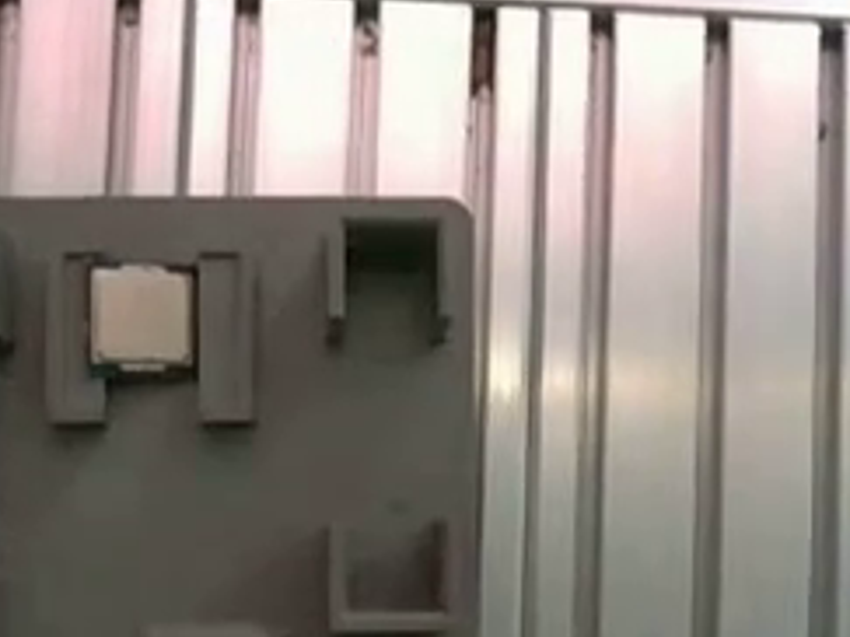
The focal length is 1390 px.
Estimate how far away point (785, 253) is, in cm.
47.1
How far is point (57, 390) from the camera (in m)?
0.435
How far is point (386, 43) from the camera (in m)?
0.467
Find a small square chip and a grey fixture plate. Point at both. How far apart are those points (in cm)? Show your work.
Small square chip: pixel (134, 320), depth ≈ 43.9 cm
Grey fixture plate: pixel (141, 551), depth ≈ 44.3 cm
Gap in the image plane ≈ 7.3 cm
Depth gap = 44.3 - 43.9 = 0.4 cm
Straight-line distance = √(gap in the image plane² + depth gap²) = √(7.3² + 0.4²) = 7.3 cm
